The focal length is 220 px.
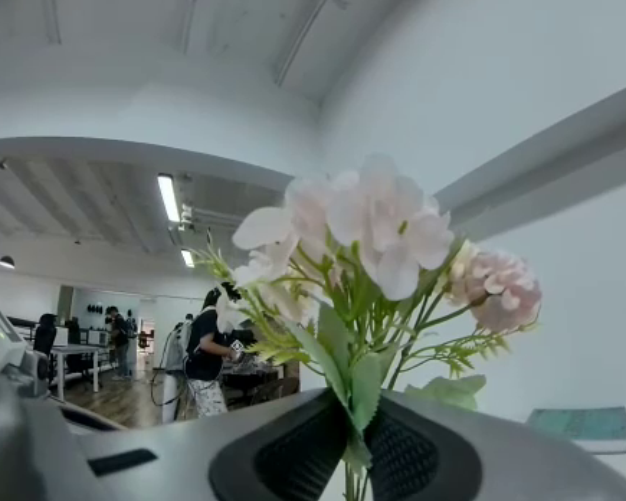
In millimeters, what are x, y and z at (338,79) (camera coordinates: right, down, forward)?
(179, -1553, 1729)

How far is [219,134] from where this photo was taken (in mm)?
1420

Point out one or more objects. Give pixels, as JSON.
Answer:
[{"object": "blooms", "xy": [369, 236]}]

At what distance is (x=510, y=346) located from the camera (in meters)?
0.431

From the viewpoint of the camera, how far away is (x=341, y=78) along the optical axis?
1.670 m

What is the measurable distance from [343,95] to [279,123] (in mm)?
541

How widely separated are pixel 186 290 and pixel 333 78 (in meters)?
5.658

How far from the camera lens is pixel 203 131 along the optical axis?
4.514ft

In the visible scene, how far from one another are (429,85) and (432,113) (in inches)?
6.60

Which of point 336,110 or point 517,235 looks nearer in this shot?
point 517,235

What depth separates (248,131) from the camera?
1525 millimetres

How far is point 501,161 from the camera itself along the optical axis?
45.9 centimetres

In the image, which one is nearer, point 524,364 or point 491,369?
point 524,364

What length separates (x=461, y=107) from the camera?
0.570m

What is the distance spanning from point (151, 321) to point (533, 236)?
22.417 feet

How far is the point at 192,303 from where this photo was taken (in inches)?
213.24

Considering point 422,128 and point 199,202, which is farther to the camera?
point 199,202

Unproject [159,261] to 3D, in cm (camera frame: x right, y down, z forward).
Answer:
(-411.5, 19.0, 533.0)
